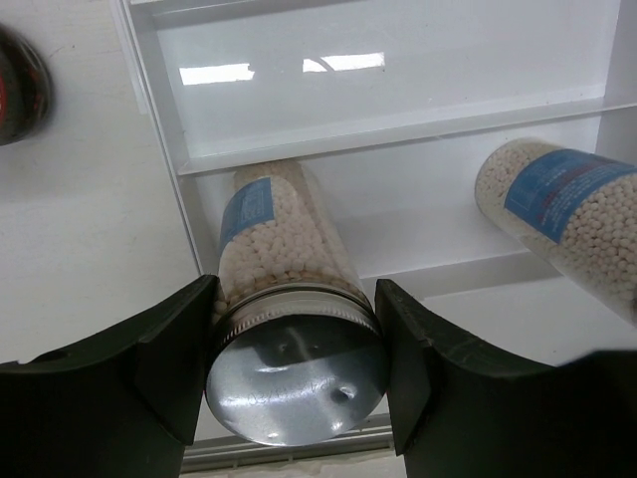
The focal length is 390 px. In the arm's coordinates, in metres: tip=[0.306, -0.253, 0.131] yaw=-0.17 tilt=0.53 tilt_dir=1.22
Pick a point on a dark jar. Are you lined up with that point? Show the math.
Dark jar: at (25, 80)
Spot straight below the gripper: (296, 286)
Gap right in the picture ≈ -0.133 m
Gap up in the picture ≈ 0.076 m
Picture right, in the arm's axes = (cos(yaw), sin(yaw)) = (cos(-0.17), sin(-0.17)) = (0.986, -0.169)
Picture up, in the arm's axes = (-sin(yaw), cos(yaw)) = (0.169, 0.986)
Move = gap right × picture right + gap up × picture up = -0.133 × (0.986, -0.169) + 0.076 × (0.169, 0.986) = (-0.118, 0.097) m
Target = tip + move = (0.306, -0.253) + (-0.118, 0.097) = (0.188, -0.156) m
Distance to move = √((-0.118)² + 0.097²) = 0.153 m
Lined up (within 0.02 m)? 0.153 ≥ 0.02, so no
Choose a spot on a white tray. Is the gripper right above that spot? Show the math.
White tray: at (392, 97)
Spot straight below the gripper: (296, 286)
Gap right in the picture ≈ 0.065 m
Gap up in the picture ≈ 0.066 m
Picture right, in the arm's axes = (cos(yaw), sin(yaw)) = (cos(-0.17), sin(-0.17)) = (0.986, -0.169)
Picture up, in the arm's axes = (-sin(yaw), cos(yaw)) = (0.169, 0.986)
Move = gap right × picture right + gap up × picture up = 0.065 × (0.986, -0.169) + 0.066 × (0.169, 0.986) = (0.075, 0.054) m
Target = tip + move = (0.306, -0.253) + (0.075, 0.054) = (0.381, -0.199) m
Distance to move = √(0.075² + 0.054²) = 0.092 m
Lined up (within 0.02 m)? 0.092 ≥ 0.02, so no
